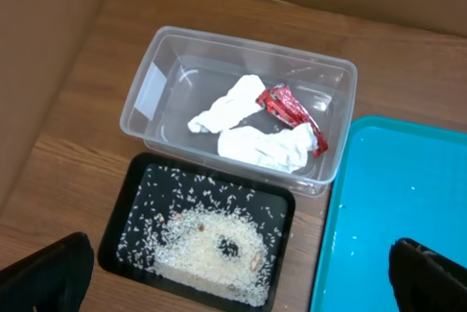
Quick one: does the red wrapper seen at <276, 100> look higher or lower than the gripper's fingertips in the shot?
The red wrapper seen at <276, 100> is higher in the shot.
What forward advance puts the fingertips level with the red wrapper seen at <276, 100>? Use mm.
Around 415 mm forward.
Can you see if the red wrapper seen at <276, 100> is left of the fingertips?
no
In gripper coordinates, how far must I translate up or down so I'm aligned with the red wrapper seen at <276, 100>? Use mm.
Move 95 mm down.
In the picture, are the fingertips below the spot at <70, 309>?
No.
